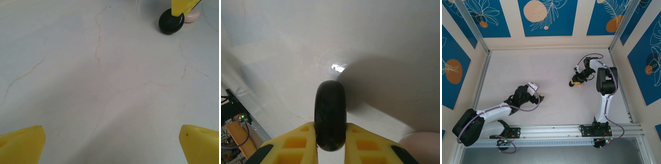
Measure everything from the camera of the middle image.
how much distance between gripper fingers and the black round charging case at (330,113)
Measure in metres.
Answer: roughly 0.022 m
